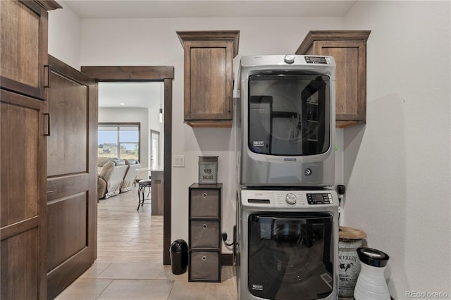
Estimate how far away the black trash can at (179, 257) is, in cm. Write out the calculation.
Edges: (178, 239), (179, 274)
Actual size ≈ 35.5 cm
Size in pixels = √((179 − 178)² + (274 − 239)²) = 35 px
Focal length ≈ 230 px
Distance from the camera = focal length × actual size ÷ size in pixels = 230 × 35.5 ÷ 35 = 233.3 cm
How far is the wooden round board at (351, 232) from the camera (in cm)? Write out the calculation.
Edges: (338, 233), (366, 233)
Actual size ≈ 22.7 cm
Size in pixels = 366 − 338 = 28 px
Distance from the camera = focal length × actual size ÷ size in pixels = 230 × 22.7 ÷ 28 = 186.5 cm
